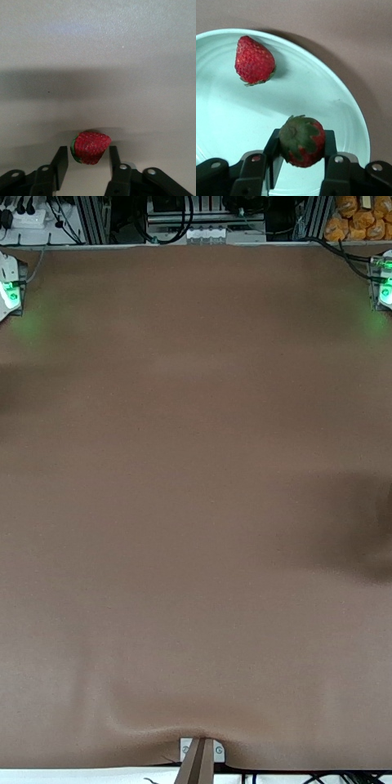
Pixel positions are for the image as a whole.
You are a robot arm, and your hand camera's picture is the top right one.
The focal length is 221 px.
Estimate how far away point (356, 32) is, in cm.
16.7
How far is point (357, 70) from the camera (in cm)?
17.7
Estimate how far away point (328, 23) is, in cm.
17.0
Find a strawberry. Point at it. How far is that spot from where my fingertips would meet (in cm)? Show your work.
Where the fingertips would meet: pixel (303, 150), depth ≈ 16.4 cm
Strawberry: pixel (302, 141), depth ≈ 13.5 cm
Ahead = object depth − fingertip depth = 13.5 − 16.4 = -2.9 cm
Right of the fingertips ≈ 0.1 cm
Down from the fingertips ≈ -1.7 cm
Distance = √(ahead² + right² + down²) = √((-2.9)² + 0.1² + (-1.7)²) = 3.4 cm
